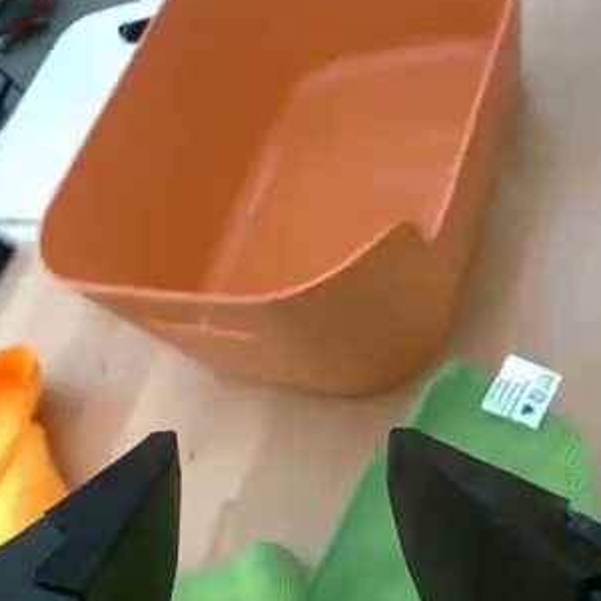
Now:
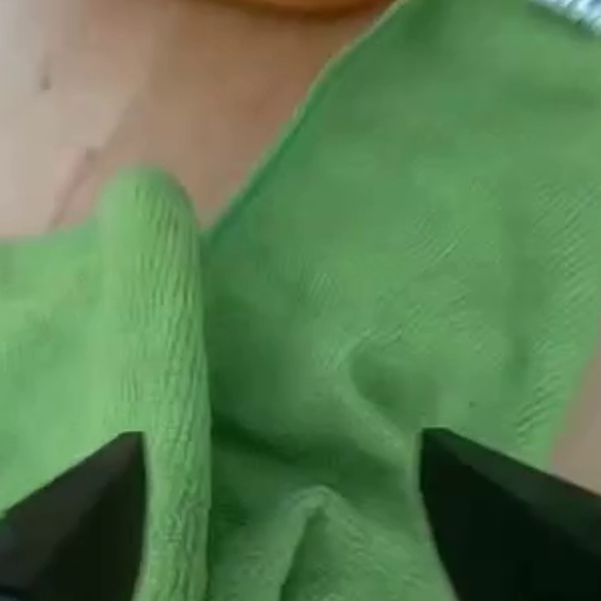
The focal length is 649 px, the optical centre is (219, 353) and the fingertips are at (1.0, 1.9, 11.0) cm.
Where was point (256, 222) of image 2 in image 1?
[341, 564]
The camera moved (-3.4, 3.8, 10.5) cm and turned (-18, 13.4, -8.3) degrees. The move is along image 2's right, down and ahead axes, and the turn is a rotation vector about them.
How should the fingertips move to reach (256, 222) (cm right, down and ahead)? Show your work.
Same point in image 1: (341, 564)
Lens distortion: small
Corrected for the turn = (341, 564) rotated by (18, -13.4, 8.3) degrees = (169, 355)
Disparity in y = 355 - 222 = 133 px
Pixels from centre = 355 - 353 = 2 px
Depth = (focal length * move down - pixels from centre * move ahead) / disparity = (649 * 3.8 - 2 * 10.5) / 133 = (2466.2 - 21) / 133 = 2445.2 / 133 = 18.4 cm
Right of the camera = (x - centre x) * depth / focal length = (256 - 219) * 18.4 / 649 = 1.0 cm
Down from the camera = (y - centre y) * depth / focal length = (222 - 353) * 18.4 / 649 = -3.7 cm
From the fingertips = (right, down, depth) - fingertips = (1.0, -3.7, 18.4) - (1.0, 1.9, 11.0) = (0.0, -5.6, 7.4) cm
Between the fingers? no
